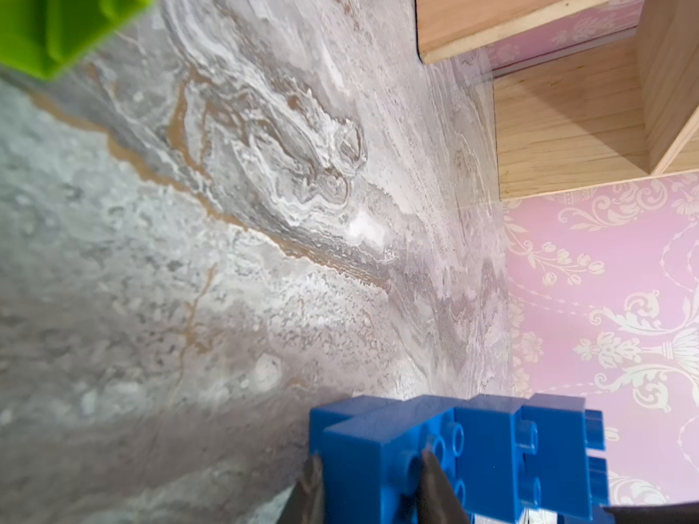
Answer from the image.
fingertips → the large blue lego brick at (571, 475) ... 69 mm.
